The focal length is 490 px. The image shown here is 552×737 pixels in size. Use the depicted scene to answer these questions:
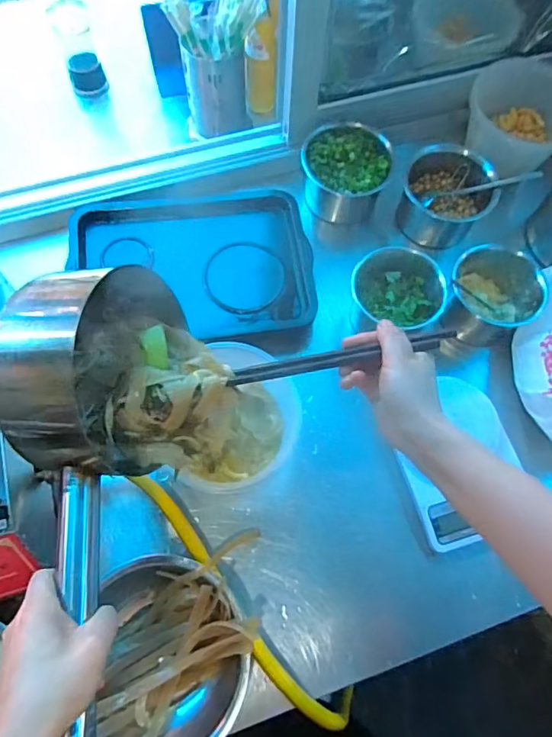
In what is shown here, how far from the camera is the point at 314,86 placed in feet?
2.184

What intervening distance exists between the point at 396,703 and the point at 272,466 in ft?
3.076

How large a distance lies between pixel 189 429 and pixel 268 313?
0.807 ft

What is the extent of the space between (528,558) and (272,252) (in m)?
0.494

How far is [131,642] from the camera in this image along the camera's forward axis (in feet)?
1.742

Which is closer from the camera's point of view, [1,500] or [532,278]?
[1,500]

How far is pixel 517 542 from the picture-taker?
13.05 inches

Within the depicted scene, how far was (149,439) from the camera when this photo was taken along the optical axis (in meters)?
0.459

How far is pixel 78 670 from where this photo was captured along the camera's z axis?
0.308m

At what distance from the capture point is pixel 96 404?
0.462 metres

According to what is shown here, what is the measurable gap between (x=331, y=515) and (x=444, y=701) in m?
0.910

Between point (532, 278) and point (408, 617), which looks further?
point (532, 278)

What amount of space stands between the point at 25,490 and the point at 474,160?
2.308 ft

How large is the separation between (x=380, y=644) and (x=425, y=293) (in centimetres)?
43.2

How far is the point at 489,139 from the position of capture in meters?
0.739

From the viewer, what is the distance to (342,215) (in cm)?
76.1

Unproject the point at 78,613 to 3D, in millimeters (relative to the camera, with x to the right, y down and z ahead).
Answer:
(-139, 173, 348)

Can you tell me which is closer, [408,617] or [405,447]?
[405,447]

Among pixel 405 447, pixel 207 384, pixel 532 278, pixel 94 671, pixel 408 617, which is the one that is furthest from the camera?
pixel 532 278

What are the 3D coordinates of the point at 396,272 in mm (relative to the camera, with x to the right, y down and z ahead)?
(164, -130, 666)

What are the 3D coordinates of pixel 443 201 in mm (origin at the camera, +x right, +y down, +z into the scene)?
(247, -247, 726)

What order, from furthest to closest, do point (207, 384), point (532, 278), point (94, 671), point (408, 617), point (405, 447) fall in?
1. point (532, 278)
2. point (408, 617)
3. point (207, 384)
4. point (405, 447)
5. point (94, 671)

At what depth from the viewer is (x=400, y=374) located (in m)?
0.387
